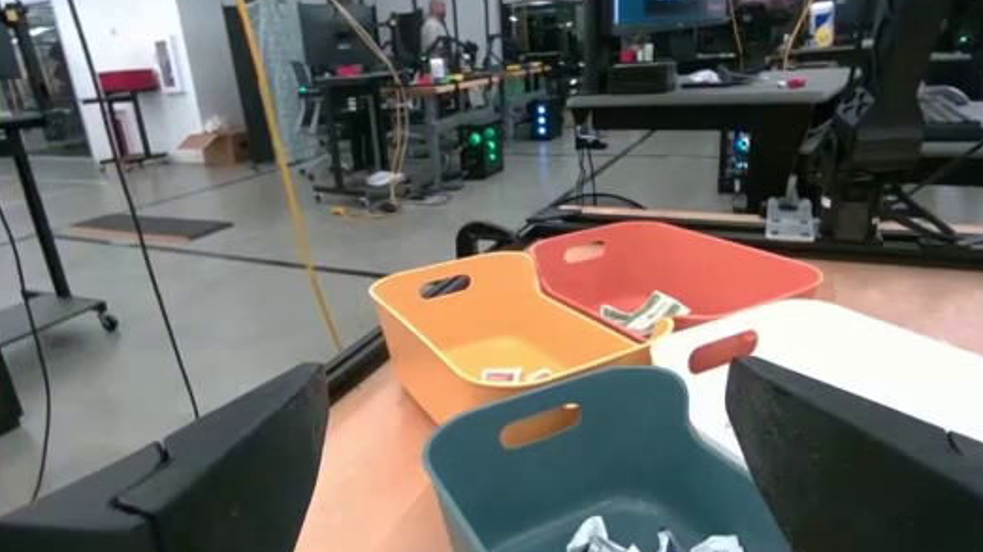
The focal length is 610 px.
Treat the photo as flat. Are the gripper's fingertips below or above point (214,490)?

Above

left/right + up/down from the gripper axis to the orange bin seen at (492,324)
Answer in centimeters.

1.1 cm to the right and 16.7 cm down

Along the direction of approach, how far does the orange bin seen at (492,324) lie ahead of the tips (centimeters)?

38.8 cm

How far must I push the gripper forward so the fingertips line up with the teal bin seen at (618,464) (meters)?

0.186 m

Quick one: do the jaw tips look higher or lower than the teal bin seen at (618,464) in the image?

Higher

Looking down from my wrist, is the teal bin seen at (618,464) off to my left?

No

